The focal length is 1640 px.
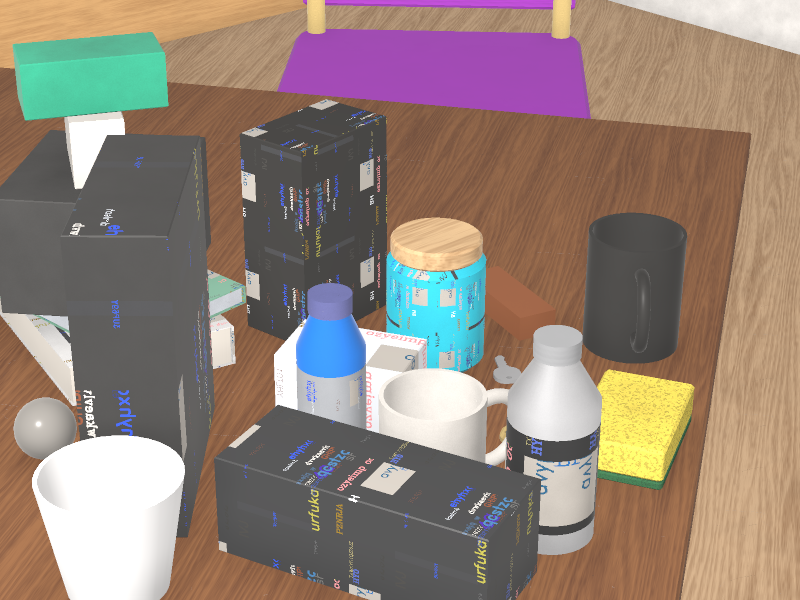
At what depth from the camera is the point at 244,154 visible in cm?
124.8

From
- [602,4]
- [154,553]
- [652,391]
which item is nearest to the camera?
[154,553]

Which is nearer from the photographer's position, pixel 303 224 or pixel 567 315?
pixel 303 224

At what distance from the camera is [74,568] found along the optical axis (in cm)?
96.4

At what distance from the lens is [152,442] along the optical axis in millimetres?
1006

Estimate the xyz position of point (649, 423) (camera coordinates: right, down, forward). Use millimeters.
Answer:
(171, 85, 1124)

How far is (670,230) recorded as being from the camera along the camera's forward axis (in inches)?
50.19

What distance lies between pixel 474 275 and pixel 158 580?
35.6 cm

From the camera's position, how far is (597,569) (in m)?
1.02

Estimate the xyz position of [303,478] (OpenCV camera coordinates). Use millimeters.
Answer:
(-58, 108, 988)

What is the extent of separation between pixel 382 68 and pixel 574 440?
4.797 ft

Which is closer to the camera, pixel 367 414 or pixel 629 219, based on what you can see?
pixel 367 414

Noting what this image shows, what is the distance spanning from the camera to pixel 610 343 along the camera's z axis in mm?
1261

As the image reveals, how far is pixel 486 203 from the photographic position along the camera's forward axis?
1.54 m

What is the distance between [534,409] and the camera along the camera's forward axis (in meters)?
1.00

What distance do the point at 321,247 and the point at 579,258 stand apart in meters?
0.28

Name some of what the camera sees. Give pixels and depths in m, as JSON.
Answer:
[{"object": "mug", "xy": [634, 287], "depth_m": 1.234}]

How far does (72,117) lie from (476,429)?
1.280ft
